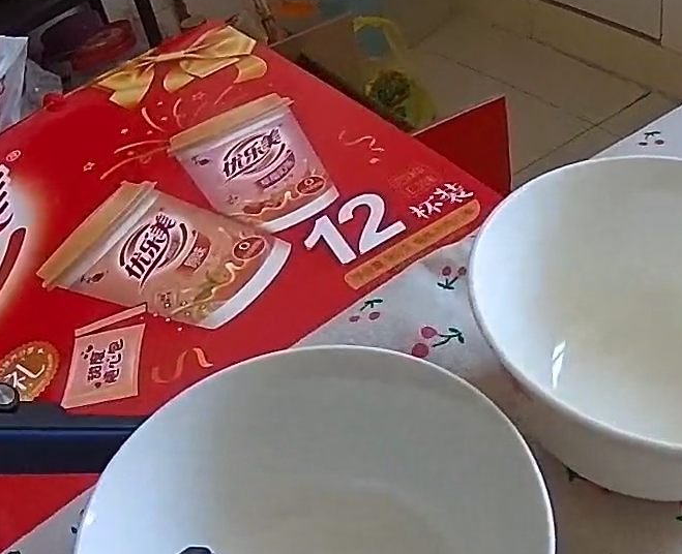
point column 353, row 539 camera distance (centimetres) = 20
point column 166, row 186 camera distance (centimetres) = 41
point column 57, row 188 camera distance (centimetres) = 44
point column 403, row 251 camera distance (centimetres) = 33
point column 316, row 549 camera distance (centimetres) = 20
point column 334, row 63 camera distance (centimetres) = 94
